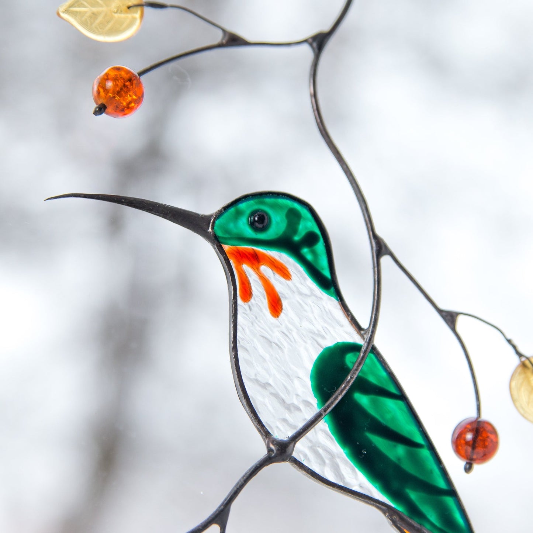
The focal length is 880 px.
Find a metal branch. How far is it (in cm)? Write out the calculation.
Location: (446, 318)
Edges: (384, 243), (480, 417)
Span in the image = sqrt((480 - 384)**2 + (417 - 243)**2) = 199 px
True span ~ 3.5 cm
Distance = focal length * true span / span in the image = 880 * 3.5 / 199 = 15.5 cm
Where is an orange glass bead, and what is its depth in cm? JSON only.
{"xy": [118, 92], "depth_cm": 14.7}
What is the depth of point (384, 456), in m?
0.15
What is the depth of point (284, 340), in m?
0.15
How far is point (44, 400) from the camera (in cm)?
20.7
